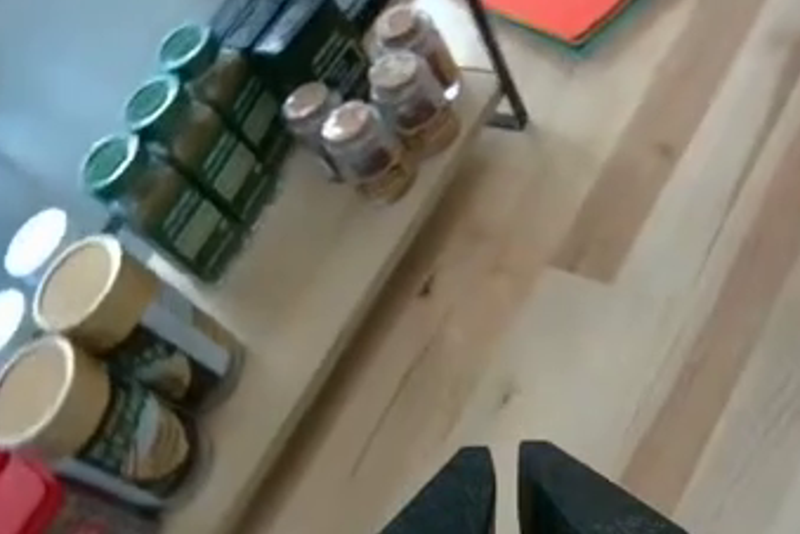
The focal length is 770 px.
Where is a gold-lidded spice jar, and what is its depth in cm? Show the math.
Pixel: (364, 147)
Opposite edges: (337, 108), (396, 196)
Size in the image = √((396 − 337)² + (196 − 108)²) = 106 px
Physical size ≈ 6.4 cm
Depth = focal length × physical size ÷ size in the image = 770 × 6.4 ÷ 106 = 46.5 cm
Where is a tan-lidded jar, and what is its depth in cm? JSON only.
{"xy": [102, 301], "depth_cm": 38.6}
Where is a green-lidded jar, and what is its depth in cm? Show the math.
Pixel: (175, 220)
Opposite edges: (90, 147), (229, 261)
Size in the image = √((229 − 90)² + (261 − 147)²) = 180 px
Physical size ≈ 10.8 cm
Depth = focal length × physical size ÷ size in the image = 770 × 10.8 ÷ 180 = 46.2 cm
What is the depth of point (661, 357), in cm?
41.3
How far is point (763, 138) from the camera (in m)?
0.452
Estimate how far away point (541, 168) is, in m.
0.511
